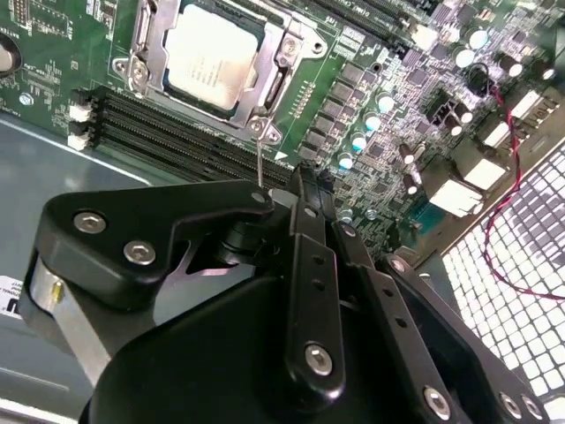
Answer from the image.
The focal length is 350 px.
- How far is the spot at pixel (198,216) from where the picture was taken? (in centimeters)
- around 9.0 cm
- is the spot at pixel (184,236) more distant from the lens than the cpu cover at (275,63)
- no
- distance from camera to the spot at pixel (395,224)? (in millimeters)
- around 236 mm
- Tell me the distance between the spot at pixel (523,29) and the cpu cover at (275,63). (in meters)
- around 0.118 m
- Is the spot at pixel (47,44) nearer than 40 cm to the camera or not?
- yes
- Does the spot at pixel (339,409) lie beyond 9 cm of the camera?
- no
